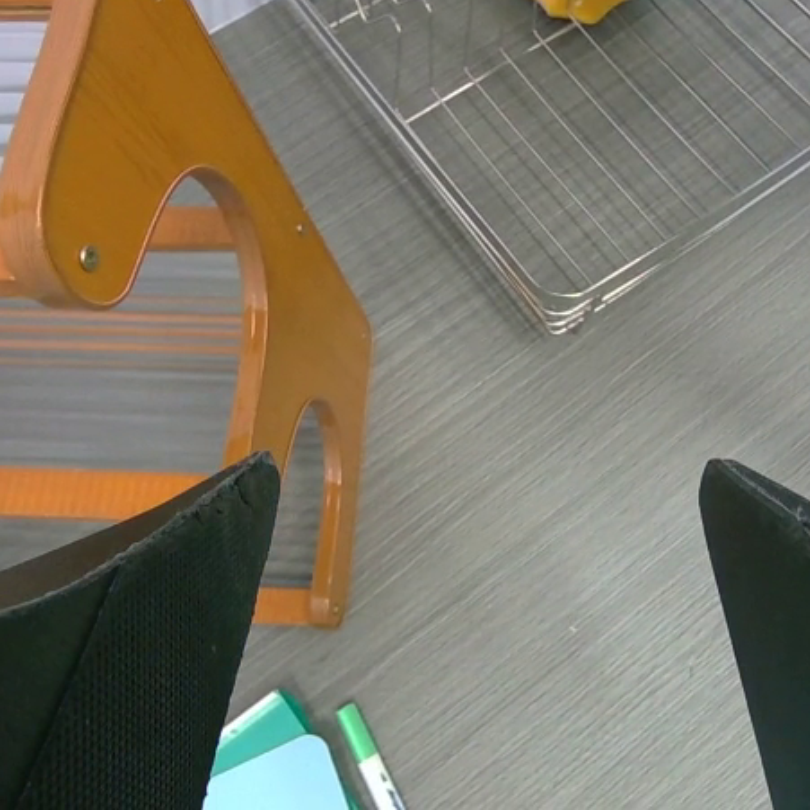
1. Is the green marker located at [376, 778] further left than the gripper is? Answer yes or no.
yes
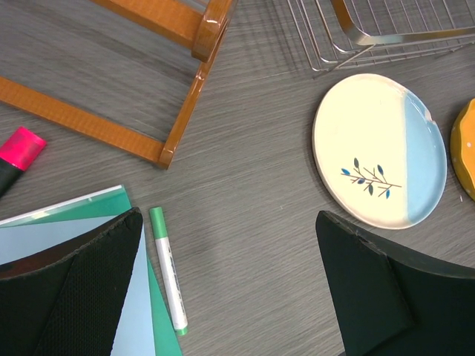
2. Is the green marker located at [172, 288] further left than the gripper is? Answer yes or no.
yes
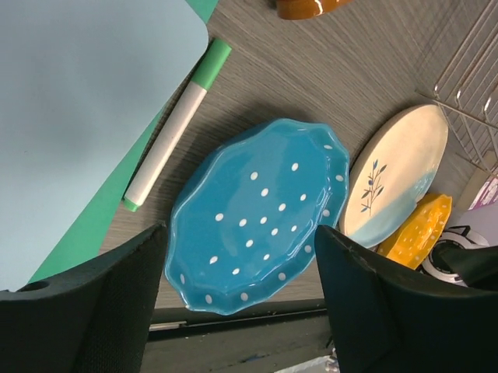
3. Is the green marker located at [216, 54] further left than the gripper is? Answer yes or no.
yes
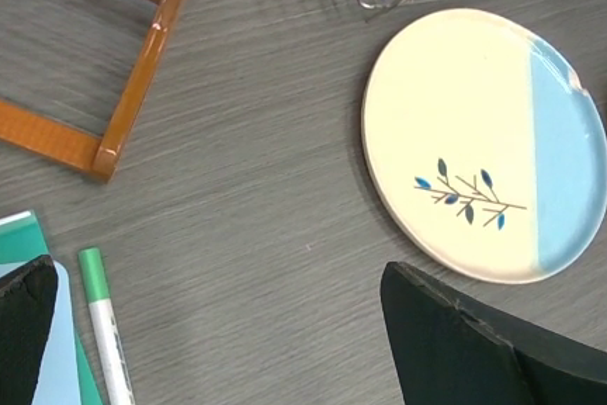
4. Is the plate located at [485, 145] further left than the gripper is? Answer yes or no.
no
